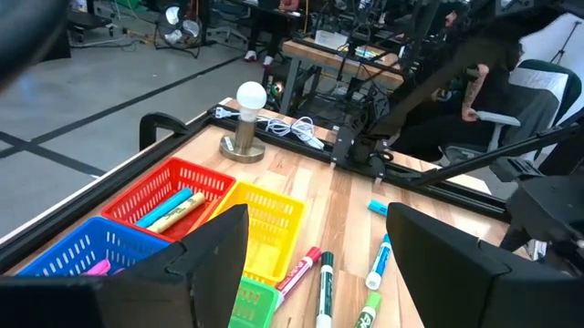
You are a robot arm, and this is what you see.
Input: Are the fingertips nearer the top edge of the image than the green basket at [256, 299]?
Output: Yes.
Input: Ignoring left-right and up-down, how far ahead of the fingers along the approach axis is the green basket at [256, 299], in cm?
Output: 15.2 cm from the fingertips.
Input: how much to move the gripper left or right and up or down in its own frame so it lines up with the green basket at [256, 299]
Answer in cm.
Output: Move 5.0 cm to the left and 18.6 cm down.
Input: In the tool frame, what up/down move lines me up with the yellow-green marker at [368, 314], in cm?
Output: It's 23.7 cm down in the gripper's frame.
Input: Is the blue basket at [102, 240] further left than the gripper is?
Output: Yes.
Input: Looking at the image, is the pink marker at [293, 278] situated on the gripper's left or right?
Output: Left for the pink marker at [293, 278].
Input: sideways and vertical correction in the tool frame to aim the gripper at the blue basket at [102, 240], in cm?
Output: The alignment correction needed for the blue basket at [102, 240] in the end effector's frame is 23.2 cm to the left and 14.1 cm down.
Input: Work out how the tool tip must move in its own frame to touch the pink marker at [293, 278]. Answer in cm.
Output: In gripper coordinates, the offset from the fingertips to the pink marker at [293, 278] is 1.2 cm to the left, 20.9 cm down and 21.1 cm forward.
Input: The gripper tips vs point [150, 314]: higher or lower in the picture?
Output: The gripper tips are higher in the picture.
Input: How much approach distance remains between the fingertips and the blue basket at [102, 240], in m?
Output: Approx. 0.191 m.
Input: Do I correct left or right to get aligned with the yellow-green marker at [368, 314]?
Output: Right!
